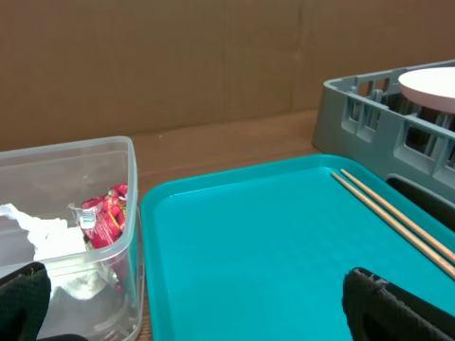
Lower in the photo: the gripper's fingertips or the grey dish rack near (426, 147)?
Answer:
the gripper's fingertips
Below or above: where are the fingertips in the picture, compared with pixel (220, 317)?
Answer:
above
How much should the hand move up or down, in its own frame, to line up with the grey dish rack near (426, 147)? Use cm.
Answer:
down by 5.1
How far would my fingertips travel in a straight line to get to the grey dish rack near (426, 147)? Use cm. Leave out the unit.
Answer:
35.1
